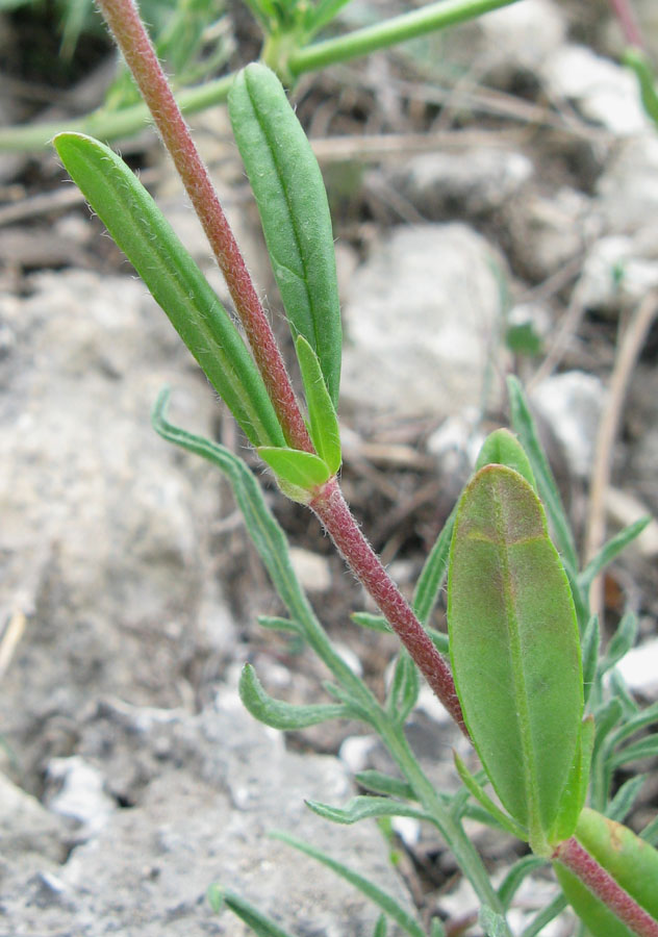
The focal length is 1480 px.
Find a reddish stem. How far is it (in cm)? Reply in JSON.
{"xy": [385, 593], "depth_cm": 12.4}
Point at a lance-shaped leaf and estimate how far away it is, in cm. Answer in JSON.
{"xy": [513, 647], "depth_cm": 11.9}
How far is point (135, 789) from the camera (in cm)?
18.2
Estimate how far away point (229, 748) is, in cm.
18.1
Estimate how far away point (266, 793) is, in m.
0.175
